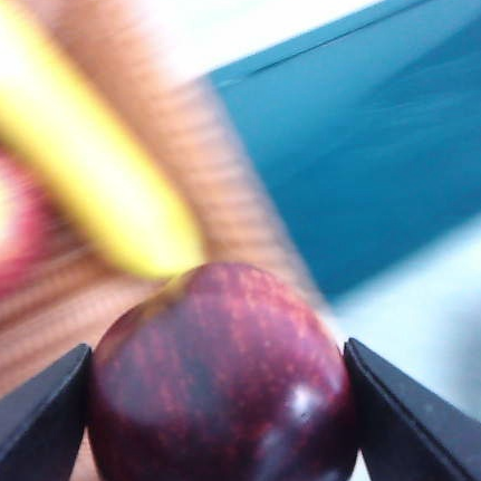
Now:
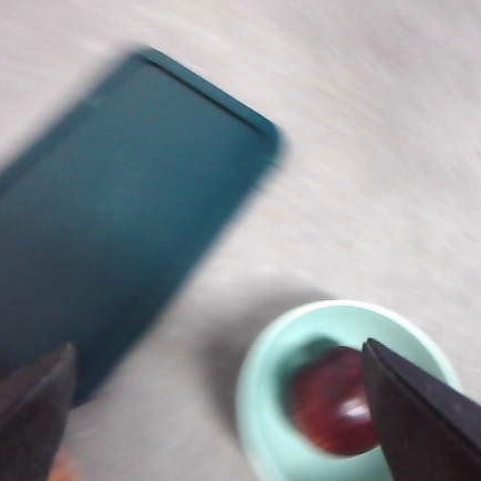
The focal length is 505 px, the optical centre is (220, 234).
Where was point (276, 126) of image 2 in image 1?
out of view
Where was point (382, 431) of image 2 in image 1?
on the gripper
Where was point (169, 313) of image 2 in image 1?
[410, 263]
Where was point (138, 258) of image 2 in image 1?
[396, 192]
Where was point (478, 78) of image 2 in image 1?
out of view
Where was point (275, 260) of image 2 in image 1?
out of view
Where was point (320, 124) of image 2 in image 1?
out of view
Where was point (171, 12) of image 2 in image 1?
out of view
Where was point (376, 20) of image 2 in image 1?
out of view
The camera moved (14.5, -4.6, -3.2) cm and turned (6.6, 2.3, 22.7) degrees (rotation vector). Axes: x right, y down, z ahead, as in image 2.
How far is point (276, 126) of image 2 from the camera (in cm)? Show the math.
Same point in image 1: out of view, so can't triangulate
Depth: about 41.0 cm
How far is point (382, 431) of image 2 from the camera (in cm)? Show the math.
Same point in image 1: it moves with the camera, so can't triangulate
Depth: about 11.0 cm
